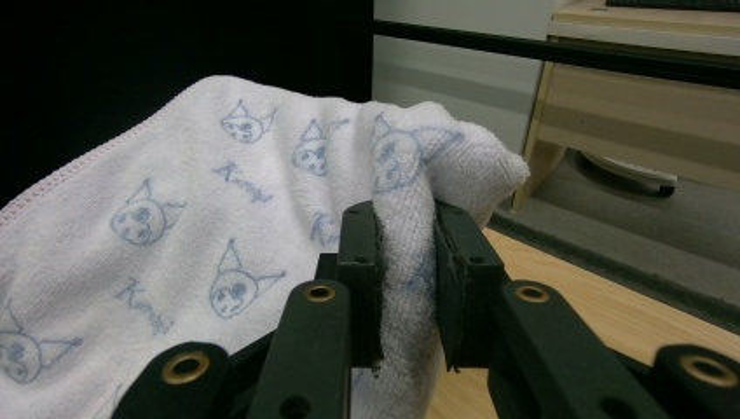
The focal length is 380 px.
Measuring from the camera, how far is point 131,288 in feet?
0.408

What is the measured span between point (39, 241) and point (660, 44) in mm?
1326

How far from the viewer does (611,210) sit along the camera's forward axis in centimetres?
152.8

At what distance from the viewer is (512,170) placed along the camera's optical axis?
9.9 centimetres

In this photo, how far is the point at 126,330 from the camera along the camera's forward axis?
0.390 feet

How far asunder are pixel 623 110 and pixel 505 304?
1.373m

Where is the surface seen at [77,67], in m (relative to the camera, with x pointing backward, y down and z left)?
(-0.765, -0.288, 0.593)

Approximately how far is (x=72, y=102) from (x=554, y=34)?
1274 mm

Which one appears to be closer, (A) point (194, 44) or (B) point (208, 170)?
(B) point (208, 170)

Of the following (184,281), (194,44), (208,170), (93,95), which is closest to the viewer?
(184,281)

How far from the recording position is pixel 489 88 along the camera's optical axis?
1.359m

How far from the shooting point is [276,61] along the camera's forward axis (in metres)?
1.143

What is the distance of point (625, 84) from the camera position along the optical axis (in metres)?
1.128

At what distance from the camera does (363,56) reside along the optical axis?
140.4 centimetres

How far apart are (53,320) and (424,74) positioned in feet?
4.915

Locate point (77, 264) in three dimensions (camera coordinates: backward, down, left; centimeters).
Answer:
(-12.8, 1.9, 9.9)

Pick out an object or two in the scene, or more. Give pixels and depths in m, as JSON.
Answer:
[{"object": "towel", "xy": [201, 227], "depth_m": 0.130}]

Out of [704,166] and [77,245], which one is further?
[704,166]
